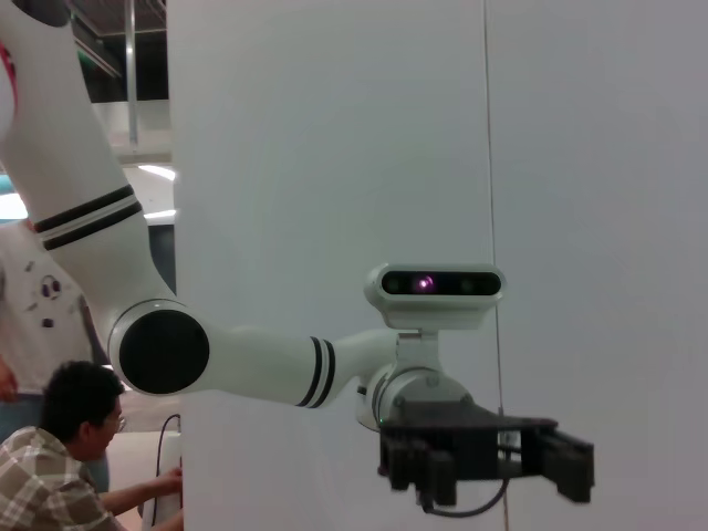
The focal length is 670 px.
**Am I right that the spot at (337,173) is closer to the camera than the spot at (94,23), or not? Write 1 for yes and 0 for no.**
1

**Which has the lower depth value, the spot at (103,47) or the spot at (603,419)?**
The spot at (603,419)

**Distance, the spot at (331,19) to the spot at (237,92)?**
147 millimeters

